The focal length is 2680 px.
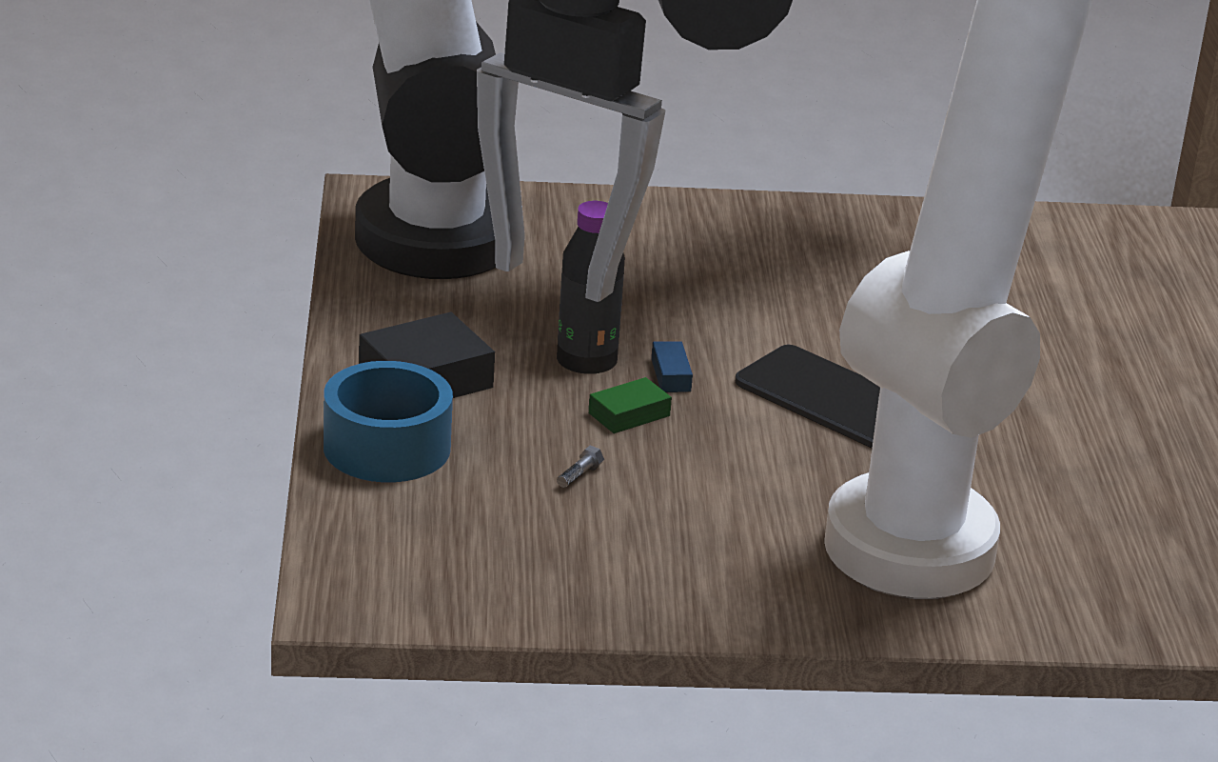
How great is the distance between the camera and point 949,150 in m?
1.788

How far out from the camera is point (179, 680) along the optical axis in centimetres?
320.8

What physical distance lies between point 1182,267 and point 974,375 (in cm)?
61.4

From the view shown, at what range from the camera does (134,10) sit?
16.081 ft

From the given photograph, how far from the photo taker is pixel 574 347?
7.001 feet

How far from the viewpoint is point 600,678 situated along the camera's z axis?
1839mm

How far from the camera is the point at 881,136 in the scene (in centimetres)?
463.9

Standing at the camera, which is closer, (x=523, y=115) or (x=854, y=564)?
(x=854, y=564)

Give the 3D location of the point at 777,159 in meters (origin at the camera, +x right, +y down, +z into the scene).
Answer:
(0.285, -0.374, 4.535)

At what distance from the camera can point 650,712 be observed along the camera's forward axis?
3.212 meters

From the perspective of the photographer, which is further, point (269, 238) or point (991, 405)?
point (269, 238)

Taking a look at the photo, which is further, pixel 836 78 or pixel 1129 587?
pixel 836 78

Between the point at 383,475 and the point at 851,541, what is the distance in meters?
0.351

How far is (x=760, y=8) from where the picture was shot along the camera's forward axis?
2.059m

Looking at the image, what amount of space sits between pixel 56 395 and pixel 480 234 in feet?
5.344

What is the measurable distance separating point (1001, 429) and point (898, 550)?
255 millimetres

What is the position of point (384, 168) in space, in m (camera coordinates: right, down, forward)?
(-0.369, -0.350, 4.414)
